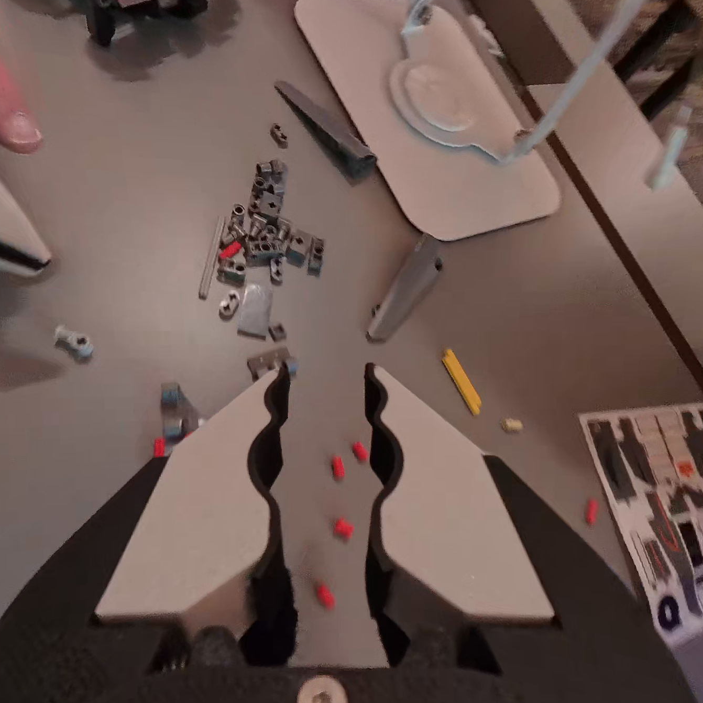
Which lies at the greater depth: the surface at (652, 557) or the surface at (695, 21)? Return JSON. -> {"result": "surface at (695, 21)"}
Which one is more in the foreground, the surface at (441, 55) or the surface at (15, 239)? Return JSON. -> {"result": "surface at (15, 239)"}
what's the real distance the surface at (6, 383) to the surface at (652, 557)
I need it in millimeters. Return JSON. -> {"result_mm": 380}
